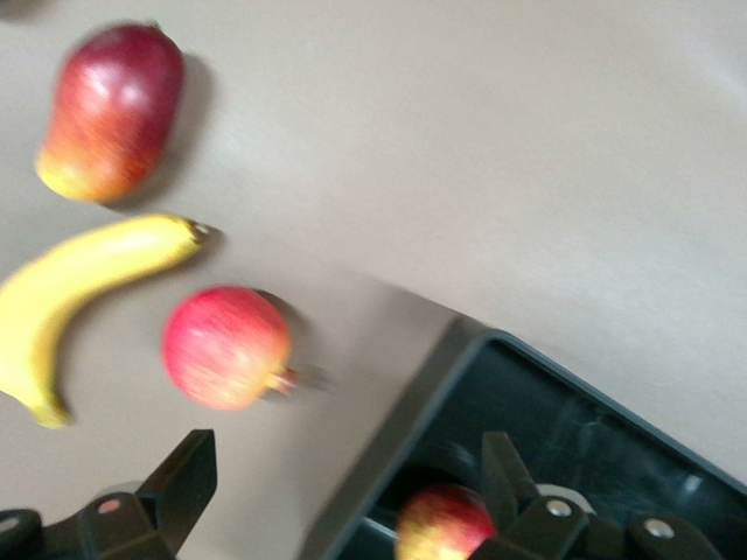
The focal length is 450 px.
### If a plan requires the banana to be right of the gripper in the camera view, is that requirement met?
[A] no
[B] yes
[A]

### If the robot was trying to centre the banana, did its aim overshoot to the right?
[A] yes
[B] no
[A]

